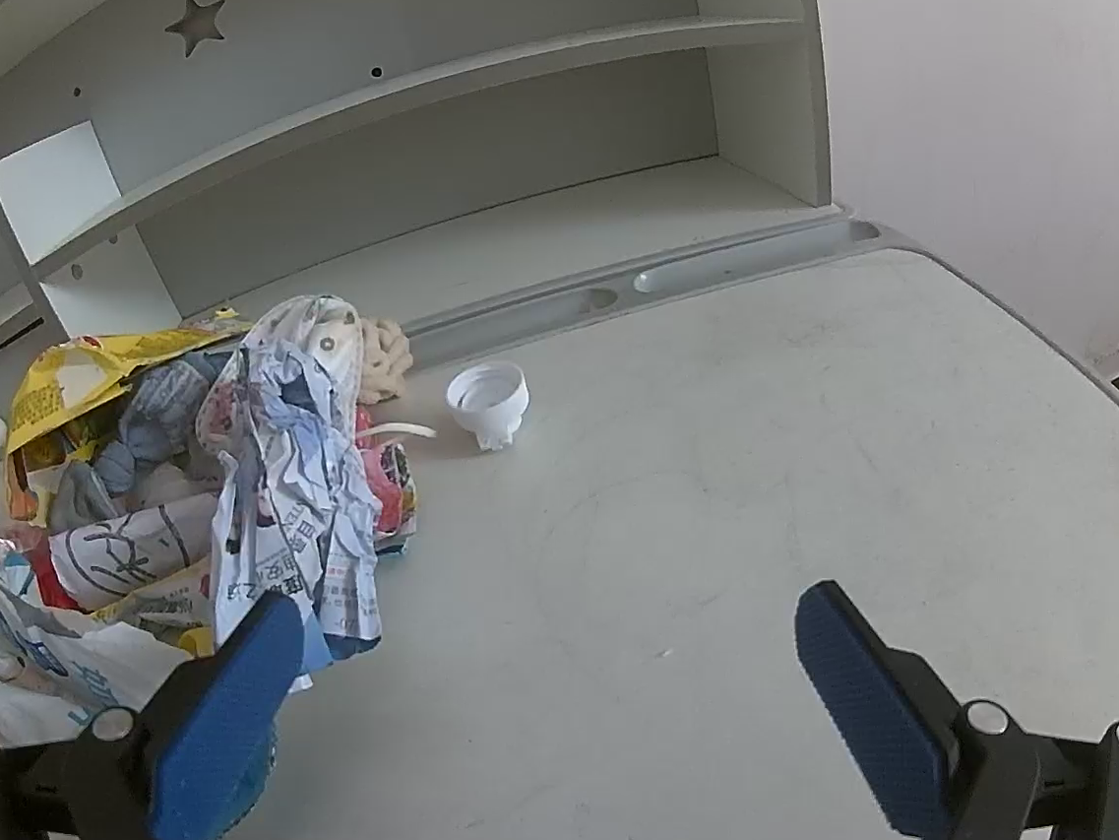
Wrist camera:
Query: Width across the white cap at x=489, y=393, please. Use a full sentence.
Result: To grasp the white cap at x=489, y=393, the gripper must open about 31 mm.
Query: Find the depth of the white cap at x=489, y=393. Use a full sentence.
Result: The white cap at x=489, y=393 lies at roughly 244 mm from the camera.
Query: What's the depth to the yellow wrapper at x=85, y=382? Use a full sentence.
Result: Seen from the camera, the yellow wrapper at x=85, y=382 lies at a depth of 175 mm.
